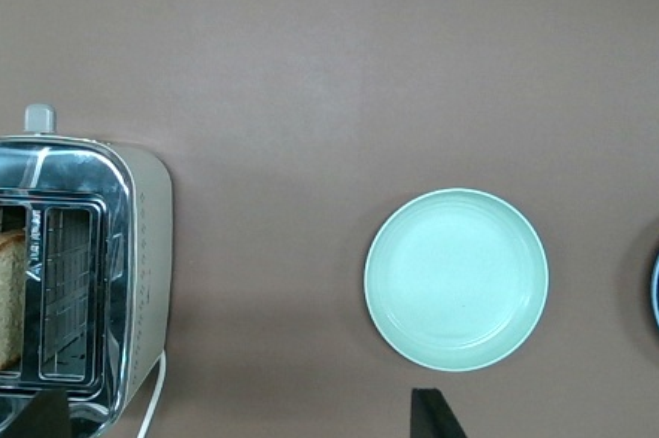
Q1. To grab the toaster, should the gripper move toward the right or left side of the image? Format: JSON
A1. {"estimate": "left"}

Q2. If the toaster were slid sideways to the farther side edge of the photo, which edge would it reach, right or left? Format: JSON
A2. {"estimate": "right"}

